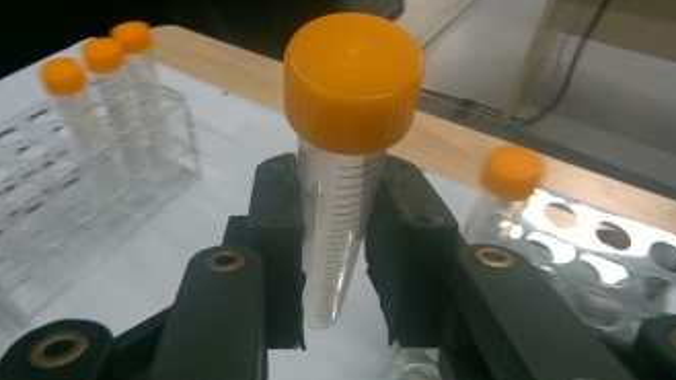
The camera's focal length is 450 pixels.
> Suppose someone exchanges the positions of the orange-capped tube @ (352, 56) and the orange screw cap @ (64, 79); where would the orange-capped tube sit relative to the orange screw cap @ (64, 79) in the photo, right or left?
left
> Which side of the orange-capped tube, left or right in the image, would need padding to protect it from a sideways knock against the orange screw cap @ (64, 79)?
left
> Switching sharp focus from the orange-capped tube to the orange screw cap @ (64, 79), should the focus distance move farther or nearer?
farther
